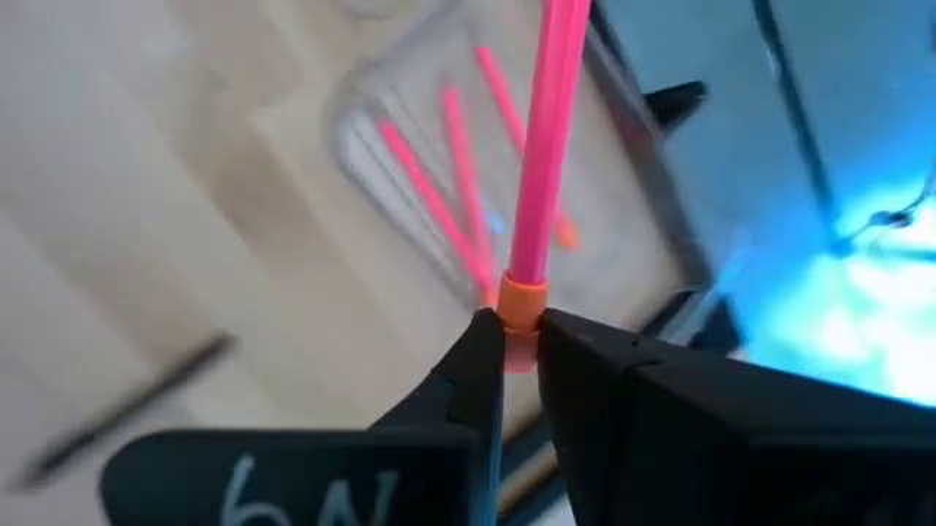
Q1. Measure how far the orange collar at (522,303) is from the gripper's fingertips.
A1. 1.4 centimetres.

